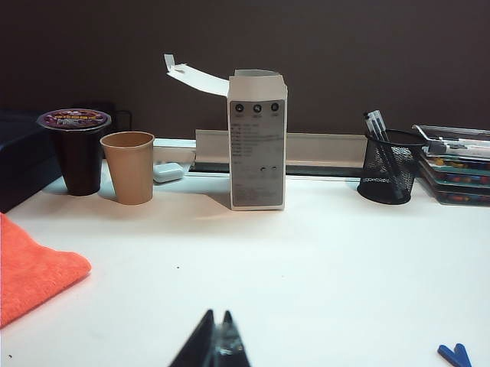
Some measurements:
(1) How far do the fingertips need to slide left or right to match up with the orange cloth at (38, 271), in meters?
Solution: 0.203 meters left
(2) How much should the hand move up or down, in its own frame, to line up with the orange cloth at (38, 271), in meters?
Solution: 0.164 meters down
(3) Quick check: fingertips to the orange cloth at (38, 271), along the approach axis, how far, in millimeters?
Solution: 194 millimeters
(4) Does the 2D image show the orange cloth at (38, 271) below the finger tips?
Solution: no
